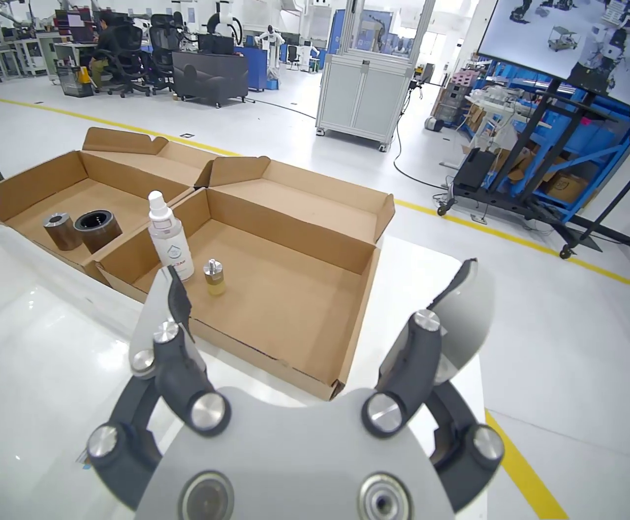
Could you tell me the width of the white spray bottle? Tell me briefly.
Close to 0.040 meters.
